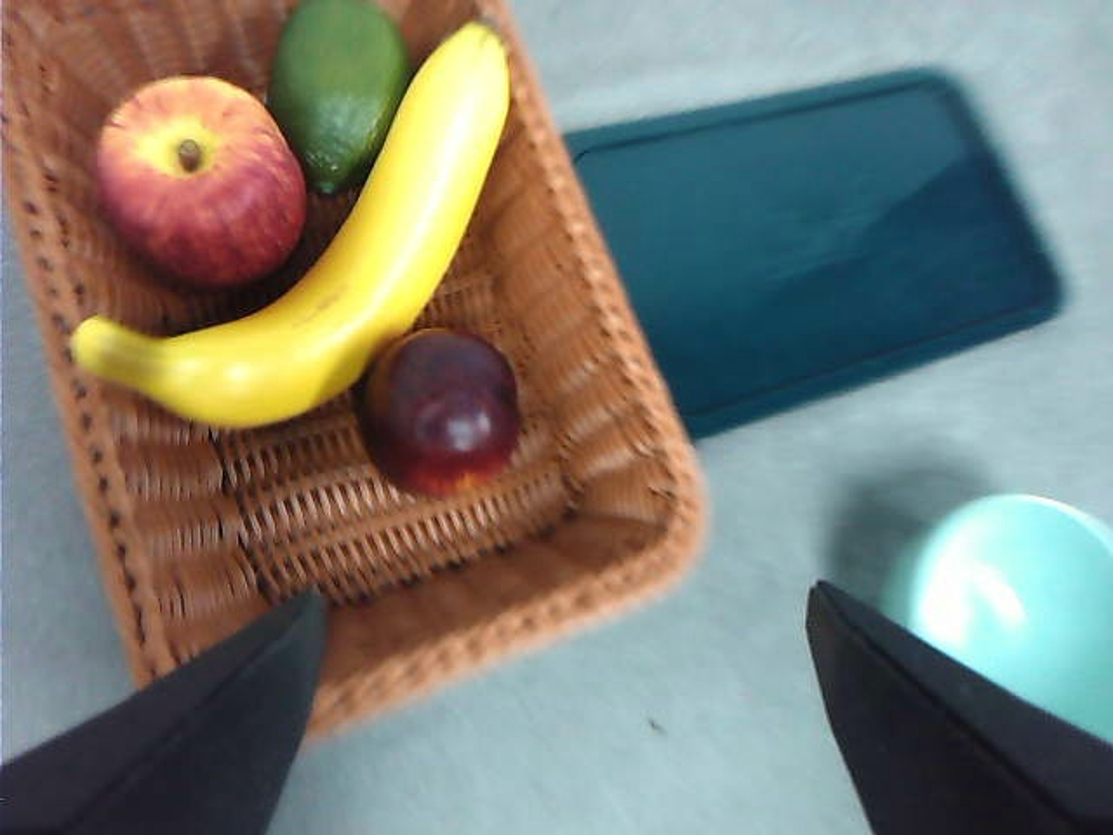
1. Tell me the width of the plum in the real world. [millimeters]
59 millimeters
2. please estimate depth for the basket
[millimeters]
325 millimeters
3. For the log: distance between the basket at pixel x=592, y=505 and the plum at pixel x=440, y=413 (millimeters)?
84 millimeters
